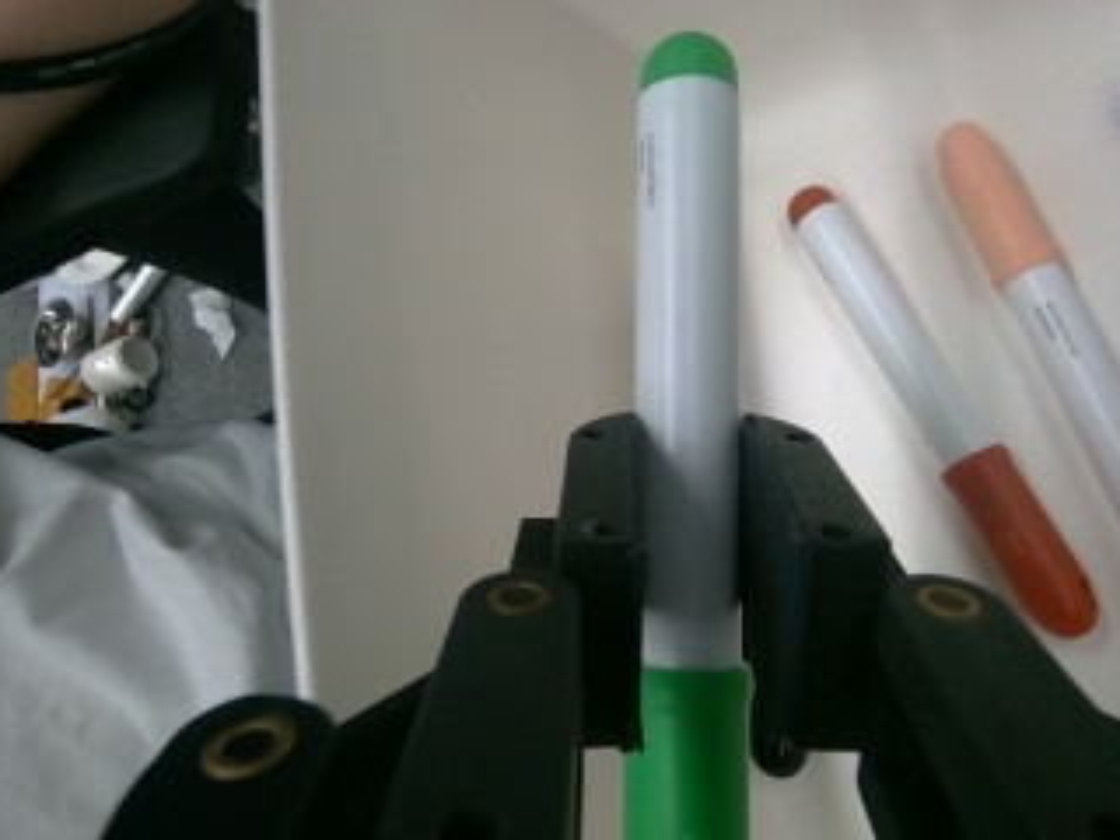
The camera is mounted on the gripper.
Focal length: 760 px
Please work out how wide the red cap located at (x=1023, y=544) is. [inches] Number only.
0.5
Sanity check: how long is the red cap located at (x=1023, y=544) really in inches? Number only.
1.8
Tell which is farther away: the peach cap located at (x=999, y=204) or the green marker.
peach cap
